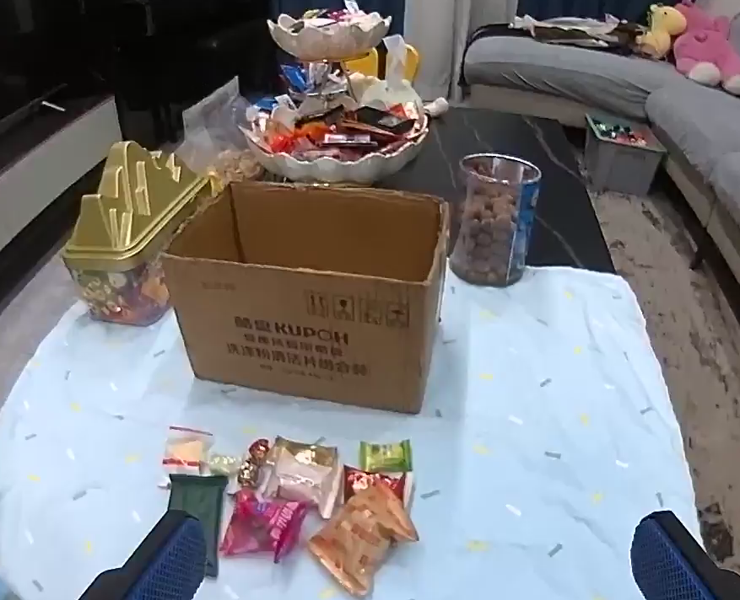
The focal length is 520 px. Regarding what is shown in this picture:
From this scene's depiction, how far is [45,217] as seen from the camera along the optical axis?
146.6cm

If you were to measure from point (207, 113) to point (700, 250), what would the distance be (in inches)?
56.42

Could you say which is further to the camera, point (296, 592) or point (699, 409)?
point (699, 409)

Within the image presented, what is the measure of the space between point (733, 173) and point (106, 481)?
56.62 inches

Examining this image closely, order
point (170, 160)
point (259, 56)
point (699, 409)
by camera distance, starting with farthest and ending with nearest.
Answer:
point (259, 56) → point (699, 409) → point (170, 160)

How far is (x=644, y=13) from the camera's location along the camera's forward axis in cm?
220.8

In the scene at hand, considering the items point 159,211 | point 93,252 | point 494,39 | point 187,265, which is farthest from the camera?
point 494,39

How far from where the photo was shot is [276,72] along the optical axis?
273.8cm

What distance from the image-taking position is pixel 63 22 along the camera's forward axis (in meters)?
1.549

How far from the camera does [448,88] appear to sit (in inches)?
102.73

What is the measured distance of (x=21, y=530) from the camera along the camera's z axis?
1.204ft

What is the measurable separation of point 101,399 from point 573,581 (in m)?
0.484

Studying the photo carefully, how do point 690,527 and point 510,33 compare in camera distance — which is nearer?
point 690,527

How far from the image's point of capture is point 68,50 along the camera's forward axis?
163.7 centimetres

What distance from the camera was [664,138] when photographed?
1603 millimetres

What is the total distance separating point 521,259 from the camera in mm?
619

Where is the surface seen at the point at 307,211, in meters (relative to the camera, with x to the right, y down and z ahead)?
(-0.065, -0.092, 0.533)

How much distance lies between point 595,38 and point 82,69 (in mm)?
2127

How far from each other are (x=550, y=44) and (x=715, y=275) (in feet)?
3.975

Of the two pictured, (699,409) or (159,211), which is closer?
(159,211)

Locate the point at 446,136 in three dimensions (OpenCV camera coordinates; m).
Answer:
(0.156, -0.350, 1.058)

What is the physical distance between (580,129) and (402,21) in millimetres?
1146

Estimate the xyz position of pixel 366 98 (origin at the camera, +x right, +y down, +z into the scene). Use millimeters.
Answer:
(-13, -400, 975)
